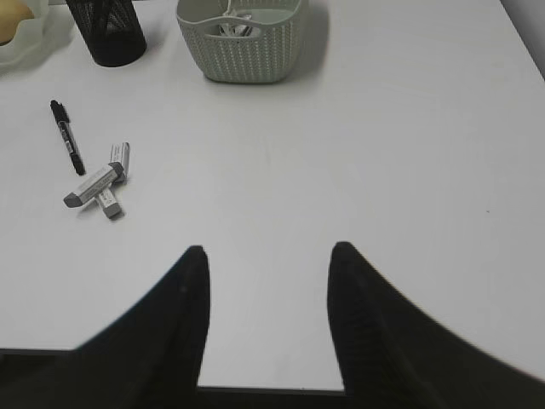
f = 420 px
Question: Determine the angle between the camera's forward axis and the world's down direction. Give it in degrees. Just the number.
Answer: 36

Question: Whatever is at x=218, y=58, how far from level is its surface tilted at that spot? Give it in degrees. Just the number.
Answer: 83

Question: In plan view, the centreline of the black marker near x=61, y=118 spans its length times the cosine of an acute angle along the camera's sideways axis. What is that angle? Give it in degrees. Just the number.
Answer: 59

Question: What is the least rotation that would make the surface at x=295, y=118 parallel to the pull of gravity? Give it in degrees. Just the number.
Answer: 90

